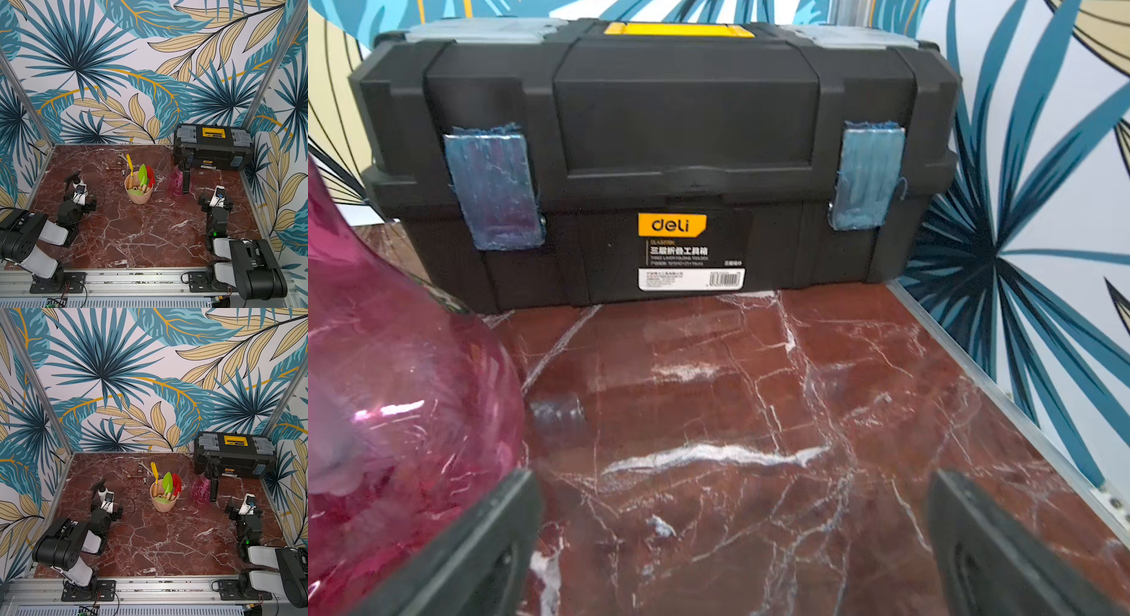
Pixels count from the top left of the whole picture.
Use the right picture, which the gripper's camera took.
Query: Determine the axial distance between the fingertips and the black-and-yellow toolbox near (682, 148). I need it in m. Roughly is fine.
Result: 0.21 meters
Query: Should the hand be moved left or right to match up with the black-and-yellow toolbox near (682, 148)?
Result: left
